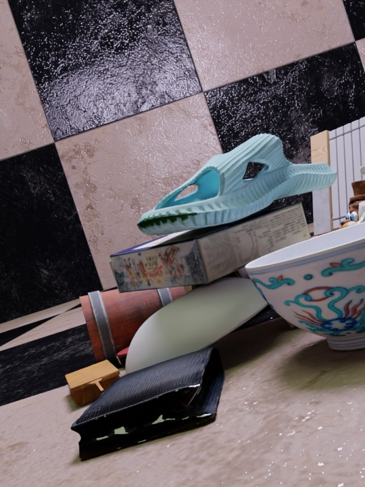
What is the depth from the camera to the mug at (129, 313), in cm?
71.0
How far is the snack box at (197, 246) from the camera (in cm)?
61.2
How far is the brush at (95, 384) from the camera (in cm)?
54.0
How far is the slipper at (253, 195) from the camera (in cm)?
60.8
